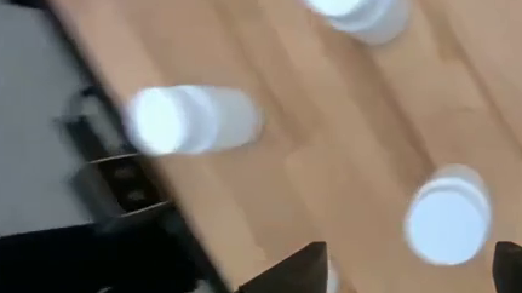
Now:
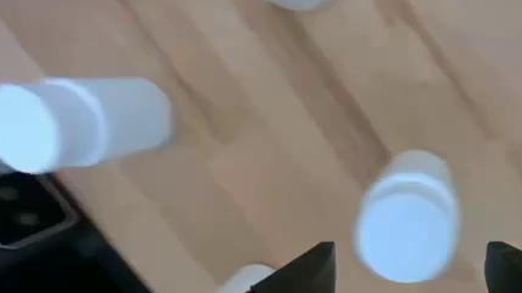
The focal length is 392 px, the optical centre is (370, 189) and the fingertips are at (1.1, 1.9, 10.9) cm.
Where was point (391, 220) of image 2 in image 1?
[437, 211]
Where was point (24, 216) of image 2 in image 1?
[134, 193]
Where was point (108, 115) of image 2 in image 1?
[218, 115]
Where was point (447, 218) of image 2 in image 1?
[481, 216]
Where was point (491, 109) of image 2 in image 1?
out of view
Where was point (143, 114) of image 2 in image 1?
[238, 117]
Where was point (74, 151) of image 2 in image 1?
[194, 139]
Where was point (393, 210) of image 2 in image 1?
[438, 203]
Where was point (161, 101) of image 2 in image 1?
[251, 108]
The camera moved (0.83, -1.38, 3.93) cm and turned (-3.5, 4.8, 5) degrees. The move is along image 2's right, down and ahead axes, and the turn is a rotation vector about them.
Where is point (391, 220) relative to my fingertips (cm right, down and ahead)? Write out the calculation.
In image 1: (437, 211)
Lens distortion: small
With the camera's turn undone = (437, 211) rotated by (3.5, -4.8, -5) degrees = (404, 183)
Disparity in y = 183 - 220 = -37 px
Pixels from centre = 183 - 189 = -6 px
Depth = (focal length * move down - pixels from centre * move ahead) / disparity = (392 * (-1.38) - (-6) * 3.93) / (-37) = (-540.96 - (-23.58)) / (-37) = -517.38 / (-37) = 14.0 cm
Right of the camera = (x - centre x) * depth / focal length = (391 - 370) * 14.0 / 392 = 0.8 cm
Down from the camera = (y - centre y) * depth / focal length = (220 - 189) * 14.0 / 392 = 1.1 cm
Offset = (right, down, depth) - fingertips = (0.8, 1.1, 14.0) - (1.1, 1.9, 10.9) = (-0.3, -0.8, 3.1) cm
Between the fingers? no
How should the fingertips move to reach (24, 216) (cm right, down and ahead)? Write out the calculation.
In image 1: (134, 193)
Lens distortion: small
With the camera's turn undone = (134, 193) rotated by (3.5, -4.8, -5) degrees = (87, 192)
Disparity in x = 87 - 24 = 63 px
Pixels from centre = 87 - 370 = -283 px
Depth = (focal length * move right - pixels from centre * move ahead) / disparity = (392 * 0.83 - (-283) * 3.93) / 63 = (325.36 - (-1112.19)) / 63 = 1437.55 / 63 = 22.8 cm
Right of the camera: about -20.4 cm
Down from the camera: about 1.6 cm
Offset = (right, down, depth) - fingertips = (-20.4, 1.6, 22.8) - (1.1, 1.9, 10.9) = (-21.5, -0.3, 11.9) cm
Between the fingers? no
